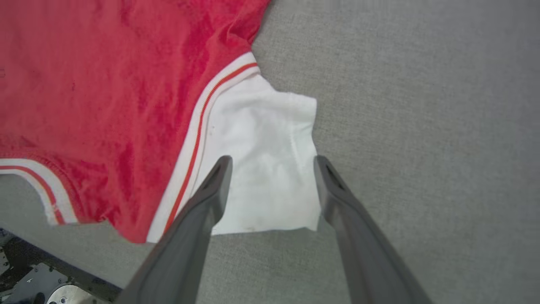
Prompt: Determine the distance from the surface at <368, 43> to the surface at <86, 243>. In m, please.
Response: My estimate is 0.284 meters.

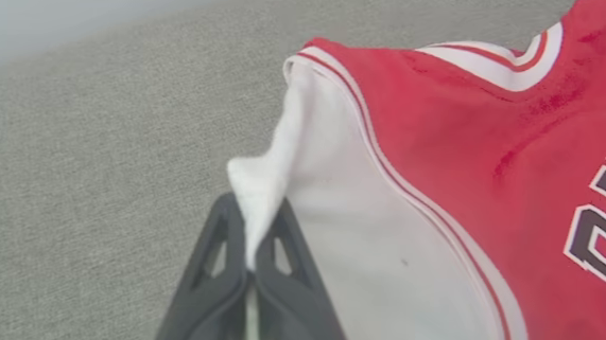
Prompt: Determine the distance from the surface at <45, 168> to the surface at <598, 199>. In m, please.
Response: My estimate is 0.280 meters.

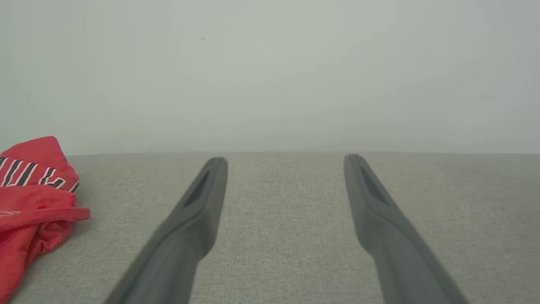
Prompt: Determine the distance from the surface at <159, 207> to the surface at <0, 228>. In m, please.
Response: My estimate is 0.136 meters.

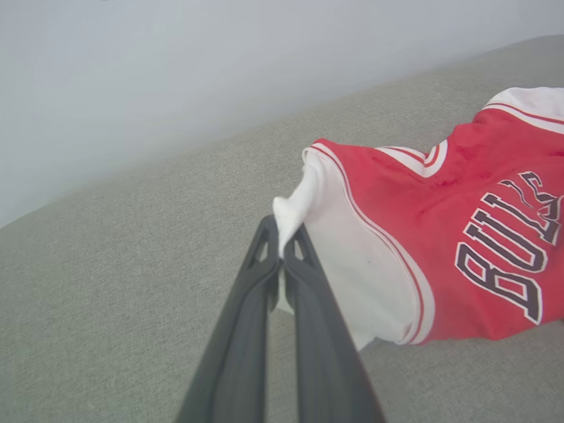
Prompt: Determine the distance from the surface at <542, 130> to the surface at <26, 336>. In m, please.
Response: My estimate is 0.557 meters.

